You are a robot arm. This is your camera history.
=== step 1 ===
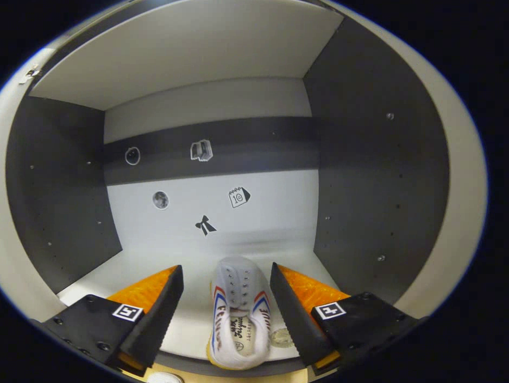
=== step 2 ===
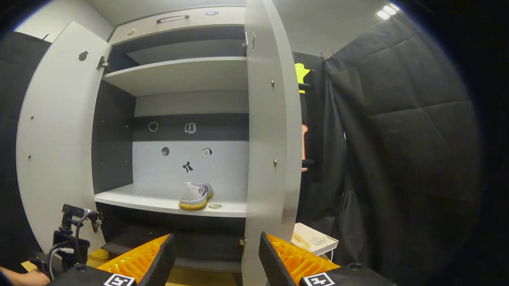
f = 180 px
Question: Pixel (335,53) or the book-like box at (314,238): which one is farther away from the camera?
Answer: Pixel (335,53), I'd say.

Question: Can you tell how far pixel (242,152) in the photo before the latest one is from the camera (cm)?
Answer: 34 cm from the camera.

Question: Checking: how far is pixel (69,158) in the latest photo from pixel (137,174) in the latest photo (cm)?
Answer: Close to 38 cm.

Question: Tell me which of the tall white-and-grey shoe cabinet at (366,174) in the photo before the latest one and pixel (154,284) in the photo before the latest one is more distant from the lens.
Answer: It's the tall white-and-grey shoe cabinet at (366,174) in the photo before the latest one.

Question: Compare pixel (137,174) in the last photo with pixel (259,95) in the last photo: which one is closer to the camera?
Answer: It looks like pixel (259,95) in the last photo is nearer.

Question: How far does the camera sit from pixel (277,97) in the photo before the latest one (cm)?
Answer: Close to 32 cm.

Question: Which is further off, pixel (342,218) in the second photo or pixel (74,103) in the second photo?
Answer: Pixel (342,218) in the second photo is more distant.

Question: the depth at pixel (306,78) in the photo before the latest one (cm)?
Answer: Around 27 cm.

